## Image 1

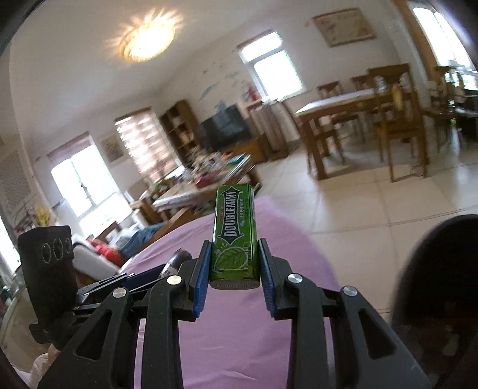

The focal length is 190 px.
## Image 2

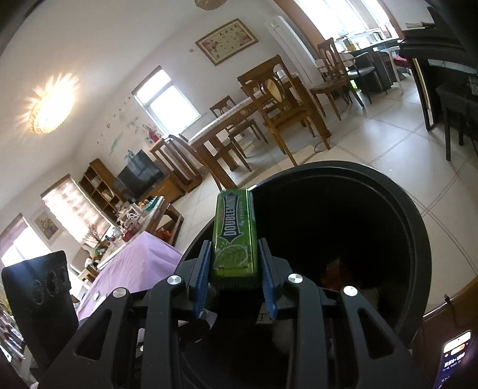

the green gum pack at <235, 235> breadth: 3cm
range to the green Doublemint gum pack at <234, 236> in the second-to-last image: 12cm
